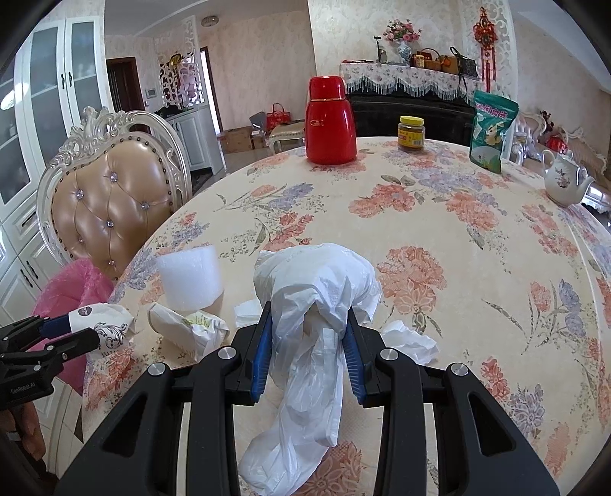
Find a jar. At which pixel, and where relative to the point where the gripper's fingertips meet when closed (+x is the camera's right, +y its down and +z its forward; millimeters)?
(411, 132), offset (310, -394, 462)

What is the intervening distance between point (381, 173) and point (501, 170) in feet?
1.478

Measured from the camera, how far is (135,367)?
195 mm

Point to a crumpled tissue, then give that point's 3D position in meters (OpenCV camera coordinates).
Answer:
(411, 340), at (0.081, 0.069, 0.162)

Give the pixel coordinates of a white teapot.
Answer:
(565,183)

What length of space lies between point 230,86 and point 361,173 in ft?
13.074

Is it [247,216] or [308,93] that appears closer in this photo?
[247,216]

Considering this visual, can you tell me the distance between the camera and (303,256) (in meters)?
0.115

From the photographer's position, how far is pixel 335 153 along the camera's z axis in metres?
0.554

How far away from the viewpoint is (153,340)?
225 millimetres

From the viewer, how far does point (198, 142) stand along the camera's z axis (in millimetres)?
2669

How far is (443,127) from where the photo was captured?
1.809 metres

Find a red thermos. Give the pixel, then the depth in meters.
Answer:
(330, 122), 0.509 meters

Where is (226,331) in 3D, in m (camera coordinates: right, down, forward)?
(-0.079, 0.078, 0.212)

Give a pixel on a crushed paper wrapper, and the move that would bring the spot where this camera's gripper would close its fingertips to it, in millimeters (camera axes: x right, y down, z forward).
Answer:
[187,328], offset (-109, 32, 56)

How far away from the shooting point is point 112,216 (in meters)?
0.470

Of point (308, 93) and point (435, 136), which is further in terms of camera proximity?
point (308, 93)

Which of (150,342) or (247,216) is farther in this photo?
(247,216)

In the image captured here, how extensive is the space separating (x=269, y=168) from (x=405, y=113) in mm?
1923

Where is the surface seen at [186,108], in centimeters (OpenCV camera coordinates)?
(-167.6, -199.3, 250.3)

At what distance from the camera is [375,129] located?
195.9 cm

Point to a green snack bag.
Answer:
(493, 130)

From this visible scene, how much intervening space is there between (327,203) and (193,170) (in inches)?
126.58
